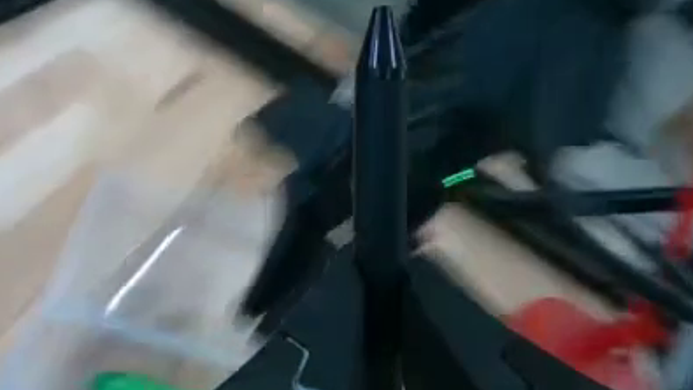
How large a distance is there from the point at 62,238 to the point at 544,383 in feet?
1.246

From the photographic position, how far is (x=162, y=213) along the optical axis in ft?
1.415

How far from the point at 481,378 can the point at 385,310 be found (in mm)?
30

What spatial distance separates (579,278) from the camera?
677mm

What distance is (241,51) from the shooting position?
0.627 metres

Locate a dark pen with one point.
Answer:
(379, 129)

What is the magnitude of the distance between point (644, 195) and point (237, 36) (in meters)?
0.479

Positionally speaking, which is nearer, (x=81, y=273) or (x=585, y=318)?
(x=81, y=273)

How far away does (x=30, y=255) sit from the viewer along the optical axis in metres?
0.357

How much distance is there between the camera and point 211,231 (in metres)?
0.445

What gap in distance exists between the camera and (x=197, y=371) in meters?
0.365

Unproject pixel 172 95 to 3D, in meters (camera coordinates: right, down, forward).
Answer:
(-0.163, -0.093, 0.525)

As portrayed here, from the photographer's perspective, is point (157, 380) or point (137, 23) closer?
point (157, 380)

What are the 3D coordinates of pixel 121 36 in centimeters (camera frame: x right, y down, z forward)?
(-21.9, -15.5, 54.2)

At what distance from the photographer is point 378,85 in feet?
0.314

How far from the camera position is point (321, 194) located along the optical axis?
0.994 ft

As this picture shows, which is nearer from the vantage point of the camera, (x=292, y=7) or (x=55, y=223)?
(x=55, y=223)

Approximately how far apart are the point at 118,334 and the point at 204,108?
24.9cm
